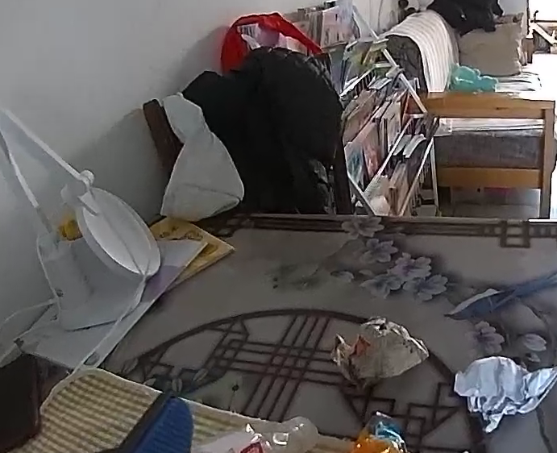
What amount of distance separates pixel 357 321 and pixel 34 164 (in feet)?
1.619

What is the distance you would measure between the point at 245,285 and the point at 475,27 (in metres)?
3.007

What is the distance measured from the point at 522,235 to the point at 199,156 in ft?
1.848

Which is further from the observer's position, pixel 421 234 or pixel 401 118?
pixel 401 118

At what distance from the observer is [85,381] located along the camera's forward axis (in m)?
0.566

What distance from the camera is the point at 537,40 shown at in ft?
15.876

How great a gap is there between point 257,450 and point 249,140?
0.689 m

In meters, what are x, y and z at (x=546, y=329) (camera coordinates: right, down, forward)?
(0.288, 0.112, 0.476)

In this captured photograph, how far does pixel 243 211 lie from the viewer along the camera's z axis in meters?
0.904

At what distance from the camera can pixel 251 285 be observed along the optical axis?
2.254 ft

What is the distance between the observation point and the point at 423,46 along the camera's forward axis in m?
2.026

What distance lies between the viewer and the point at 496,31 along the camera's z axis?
2961 millimetres

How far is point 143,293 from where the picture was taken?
708 mm

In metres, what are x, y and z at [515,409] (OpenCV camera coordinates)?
(0.197, 0.158, 0.368)

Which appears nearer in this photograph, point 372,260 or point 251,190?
point 372,260

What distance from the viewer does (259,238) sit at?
803 mm

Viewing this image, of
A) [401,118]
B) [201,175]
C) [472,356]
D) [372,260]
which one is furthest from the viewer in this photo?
[401,118]

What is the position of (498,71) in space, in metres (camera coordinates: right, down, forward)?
(1.374, -1.032, 2.874)

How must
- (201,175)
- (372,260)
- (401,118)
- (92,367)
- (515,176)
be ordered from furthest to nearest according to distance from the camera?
(515,176) → (401,118) → (201,175) → (372,260) → (92,367)

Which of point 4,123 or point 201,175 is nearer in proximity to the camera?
point 4,123

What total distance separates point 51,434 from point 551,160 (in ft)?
6.598

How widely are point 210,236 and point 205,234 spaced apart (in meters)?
0.014

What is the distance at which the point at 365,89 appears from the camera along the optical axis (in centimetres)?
158.2
